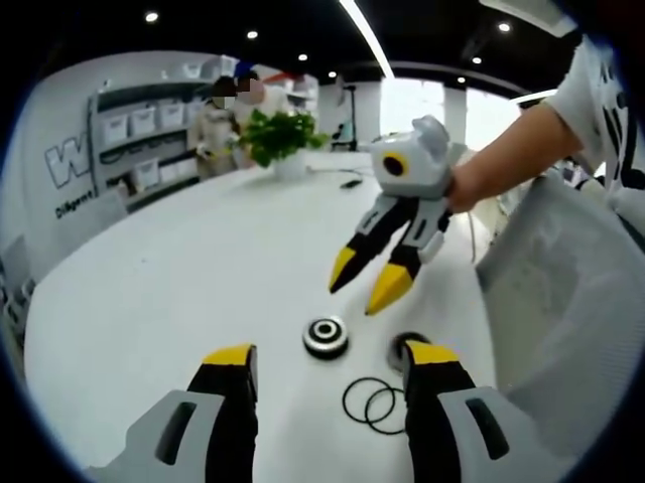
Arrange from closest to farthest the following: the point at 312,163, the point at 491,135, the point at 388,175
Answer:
1. the point at 388,175
2. the point at 312,163
3. the point at 491,135

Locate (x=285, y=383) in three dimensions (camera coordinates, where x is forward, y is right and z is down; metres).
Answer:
(0.155, -0.036, 0.118)

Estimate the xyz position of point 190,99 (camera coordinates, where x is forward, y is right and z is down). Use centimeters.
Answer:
(178.0, -171.0, -185.3)

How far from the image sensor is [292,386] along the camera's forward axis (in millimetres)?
152

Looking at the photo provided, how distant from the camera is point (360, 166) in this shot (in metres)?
1.055

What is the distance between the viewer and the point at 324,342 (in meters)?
0.175

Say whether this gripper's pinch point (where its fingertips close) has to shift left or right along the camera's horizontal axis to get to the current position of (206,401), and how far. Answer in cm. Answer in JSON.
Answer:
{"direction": "left", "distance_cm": 4.6}

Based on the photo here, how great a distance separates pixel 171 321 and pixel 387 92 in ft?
17.875

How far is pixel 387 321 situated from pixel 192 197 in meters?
0.847

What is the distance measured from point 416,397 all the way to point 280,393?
125 millimetres

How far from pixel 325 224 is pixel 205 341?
1.030 feet

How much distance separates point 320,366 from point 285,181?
0.763 metres

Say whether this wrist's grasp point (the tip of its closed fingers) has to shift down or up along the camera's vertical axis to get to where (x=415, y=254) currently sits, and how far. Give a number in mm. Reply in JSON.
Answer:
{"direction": "up", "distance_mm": 53}

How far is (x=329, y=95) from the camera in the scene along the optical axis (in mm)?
3928

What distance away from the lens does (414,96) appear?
372.0cm

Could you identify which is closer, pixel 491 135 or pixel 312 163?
pixel 312 163

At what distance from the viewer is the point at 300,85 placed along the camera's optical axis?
11.198ft

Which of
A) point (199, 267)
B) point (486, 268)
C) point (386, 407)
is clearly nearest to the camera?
point (386, 407)

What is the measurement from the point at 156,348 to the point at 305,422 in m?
0.184

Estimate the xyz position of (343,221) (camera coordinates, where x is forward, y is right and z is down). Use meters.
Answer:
(0.443, 0.032, -0.053)

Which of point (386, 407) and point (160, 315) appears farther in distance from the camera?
point (160, 315)

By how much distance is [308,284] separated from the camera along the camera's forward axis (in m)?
0.274

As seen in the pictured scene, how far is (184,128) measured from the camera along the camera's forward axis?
1.565 meters

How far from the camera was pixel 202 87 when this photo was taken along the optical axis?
1636 mm

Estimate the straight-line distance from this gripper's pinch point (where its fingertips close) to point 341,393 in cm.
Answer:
7.0

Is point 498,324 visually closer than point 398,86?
Yes

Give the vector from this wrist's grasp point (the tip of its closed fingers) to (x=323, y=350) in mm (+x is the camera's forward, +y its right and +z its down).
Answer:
(54, -8, 31)
